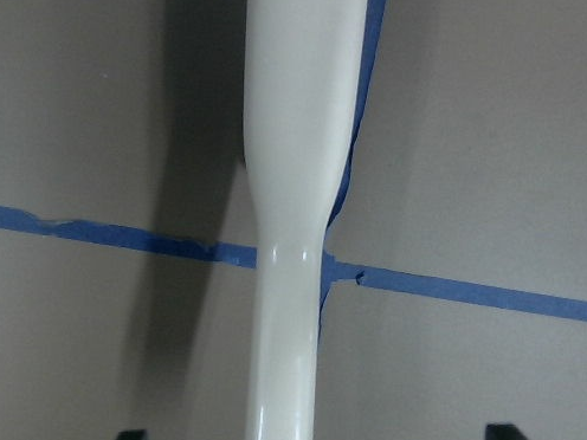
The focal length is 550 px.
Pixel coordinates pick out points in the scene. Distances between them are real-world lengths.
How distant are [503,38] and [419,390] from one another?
16.6cm

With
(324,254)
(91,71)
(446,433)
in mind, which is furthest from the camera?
(446,433)

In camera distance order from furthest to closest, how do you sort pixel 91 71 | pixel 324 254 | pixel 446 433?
pixel 446 433
pixel 324 254
pixel 91 71

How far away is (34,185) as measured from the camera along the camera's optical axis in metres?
0.233

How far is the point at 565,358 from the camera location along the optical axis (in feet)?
0.893

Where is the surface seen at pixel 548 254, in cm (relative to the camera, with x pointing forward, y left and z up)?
(26.0, -11.9, -1.6)

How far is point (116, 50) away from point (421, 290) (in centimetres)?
17.1

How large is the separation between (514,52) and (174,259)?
17.2 centimetres

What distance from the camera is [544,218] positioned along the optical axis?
0.256 metres

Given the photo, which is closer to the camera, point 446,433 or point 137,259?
point 137,259

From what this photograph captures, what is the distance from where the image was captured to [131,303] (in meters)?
0.248

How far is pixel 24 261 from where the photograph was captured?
24.0cm

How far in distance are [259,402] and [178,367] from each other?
84 mm

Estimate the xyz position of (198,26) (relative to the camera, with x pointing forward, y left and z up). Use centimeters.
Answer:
(22.6, 3.9, 7.9)

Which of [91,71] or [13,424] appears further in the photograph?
[13,424]

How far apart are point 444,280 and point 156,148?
0.471 ft

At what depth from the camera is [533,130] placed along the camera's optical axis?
9.73 inches

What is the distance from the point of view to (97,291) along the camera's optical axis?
24.5 centimetres

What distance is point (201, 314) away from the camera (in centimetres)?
25.2

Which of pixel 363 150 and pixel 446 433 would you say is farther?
pixel 446 433

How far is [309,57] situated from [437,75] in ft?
0.272

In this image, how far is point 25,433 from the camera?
0.842ft

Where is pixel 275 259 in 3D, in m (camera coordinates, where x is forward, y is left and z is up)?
(0.189, 0.006, -0.014)
